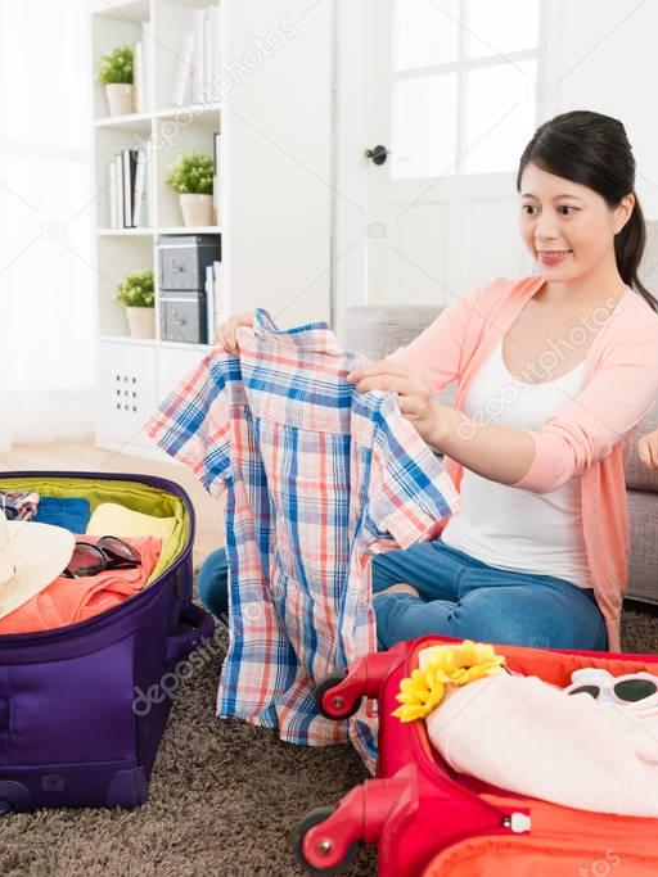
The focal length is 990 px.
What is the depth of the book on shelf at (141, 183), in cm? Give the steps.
Edges: (142, 142), (141, 228)
Physical size ≈ 28.5 cm
Apparent size = √((142 − 141)² + (228 − 142)²) = 86 px
Distance = focal length × physical size ÷ apparent size = 990 × 28.5 ÷ 86 = 328.1 cm
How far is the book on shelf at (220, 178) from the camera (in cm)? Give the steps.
Edges: (220, 131), (220, 226)
Physical size ≈ 29.5 cm
Apparent size = 226 − 131 = 95 px
Distance = focal length × physical size ÷ apparent size = 990 × 29.5 ÷ 95 = 307.4 cm
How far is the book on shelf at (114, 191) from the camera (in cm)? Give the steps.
Edges: (115, 155), (115, 229)
Physical size ≈ 25.0 cm
Apparent size = 229 − 155 = 74 px
Distance = focal length × physical size ÷ apparent size = 990 × 25.0 ÷ 74 = 334.5 cm
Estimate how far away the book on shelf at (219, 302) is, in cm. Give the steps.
Edges: (211, 264), (216, 342)
Physical size ≈ 24.4 cm
Apparent size = √((216 − 211)² + (342 − 264)²) = 78 px
Distance = focal length × physical size ÷ apparent size = 990 × 24.4 ÷ 78 = 309.7 cm
